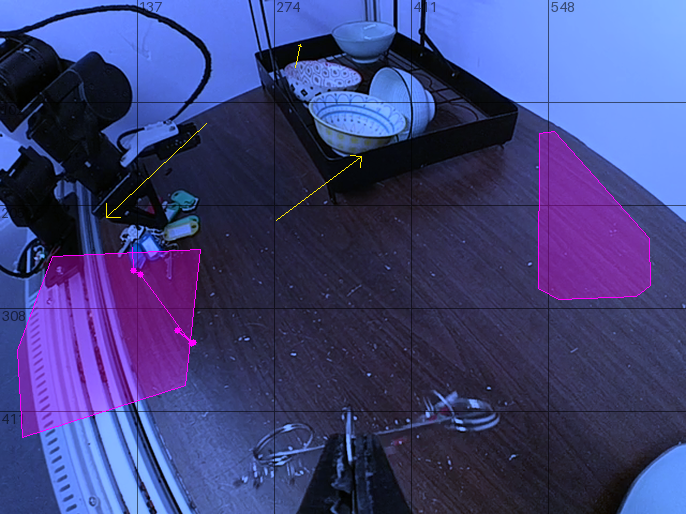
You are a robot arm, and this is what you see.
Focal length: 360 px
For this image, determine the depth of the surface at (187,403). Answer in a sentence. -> Seen from the camera, the surface at (187,403) lies at a depth of 302 millimetres.
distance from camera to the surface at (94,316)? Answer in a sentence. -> The camera sees the surface at (94,316) at a depth of 362 millimetres.
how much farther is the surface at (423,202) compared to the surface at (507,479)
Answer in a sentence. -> The distance from the camera to the surface at (423,202) exceeds that to the surface at (507,479) by 189 millimetres.
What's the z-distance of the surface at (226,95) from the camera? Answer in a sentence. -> The estimated depth of the surface at (226,95) from the camera is 698 millimetres.
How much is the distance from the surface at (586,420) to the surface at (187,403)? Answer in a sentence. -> Taking depth into account, the surface at (586,420) and the surface at (187,403) are 374 millimetres apart.
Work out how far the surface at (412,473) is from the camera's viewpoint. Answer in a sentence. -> The distance between the camera and the surface at (412,473) comes out to 256 millimetres.
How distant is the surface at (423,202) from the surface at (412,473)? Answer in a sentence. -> The surface at (423,202) lies at a distance from the surface at (412,473) of about 301 millimetres.
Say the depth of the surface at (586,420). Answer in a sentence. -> Measured from the camera, the surface at (586,420) is 260 millimetres away.
